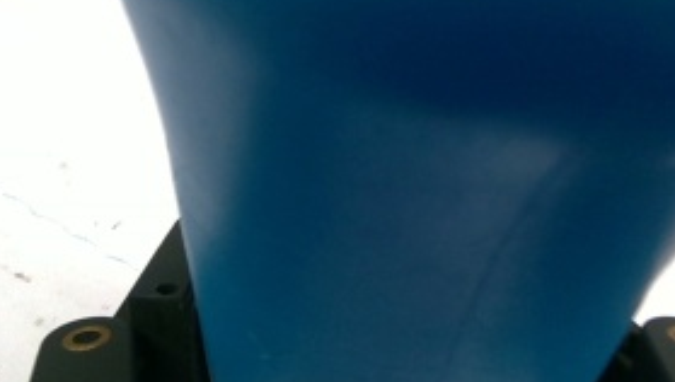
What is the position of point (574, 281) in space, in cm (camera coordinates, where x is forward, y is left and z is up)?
(5.2, -2.3, -0.9)

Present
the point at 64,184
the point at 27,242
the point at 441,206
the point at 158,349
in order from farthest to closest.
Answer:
1. the point at 64,184
2. the point at 27,242
3. the point at 158,349
4. the point at 441,206

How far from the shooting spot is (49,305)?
18.0cm

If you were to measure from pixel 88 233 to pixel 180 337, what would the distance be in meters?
0.152

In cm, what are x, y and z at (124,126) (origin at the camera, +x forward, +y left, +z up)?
(25.6, 10.6, 3.2)

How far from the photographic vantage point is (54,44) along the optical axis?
30.7cm

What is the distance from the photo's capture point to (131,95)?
0.275m

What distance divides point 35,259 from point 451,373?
18.6 centimetres

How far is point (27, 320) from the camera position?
0.576 feet

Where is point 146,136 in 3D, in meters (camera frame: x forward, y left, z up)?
(0.252, 0.093, 0.027)

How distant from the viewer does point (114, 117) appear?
261mm

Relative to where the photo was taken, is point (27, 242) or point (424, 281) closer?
point (424, 281)

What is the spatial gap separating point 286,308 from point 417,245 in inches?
0.66

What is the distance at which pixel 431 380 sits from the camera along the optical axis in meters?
0.061

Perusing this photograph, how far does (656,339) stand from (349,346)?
44 mm

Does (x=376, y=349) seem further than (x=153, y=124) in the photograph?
No

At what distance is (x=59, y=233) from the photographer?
8.04 inches

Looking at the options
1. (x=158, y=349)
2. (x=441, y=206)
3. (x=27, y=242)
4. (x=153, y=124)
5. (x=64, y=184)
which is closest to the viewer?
(x=441, y=206)

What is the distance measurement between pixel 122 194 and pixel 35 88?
103 millimetres

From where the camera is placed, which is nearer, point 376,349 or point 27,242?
point 376,349

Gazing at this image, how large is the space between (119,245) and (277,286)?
0.169m

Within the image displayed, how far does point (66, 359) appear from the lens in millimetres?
63

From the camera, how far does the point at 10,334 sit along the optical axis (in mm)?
171
